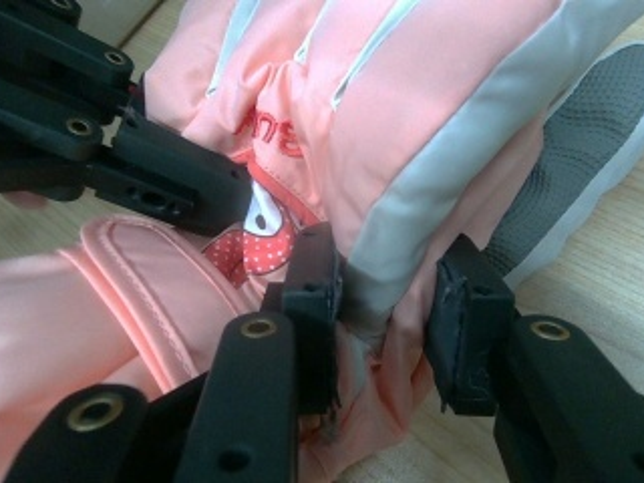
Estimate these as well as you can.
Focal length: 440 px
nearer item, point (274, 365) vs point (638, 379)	point (274, 365)
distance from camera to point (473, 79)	0.061 meters
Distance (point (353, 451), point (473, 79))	0.072 meters
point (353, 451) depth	0.087 meters
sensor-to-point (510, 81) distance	0.061 meters
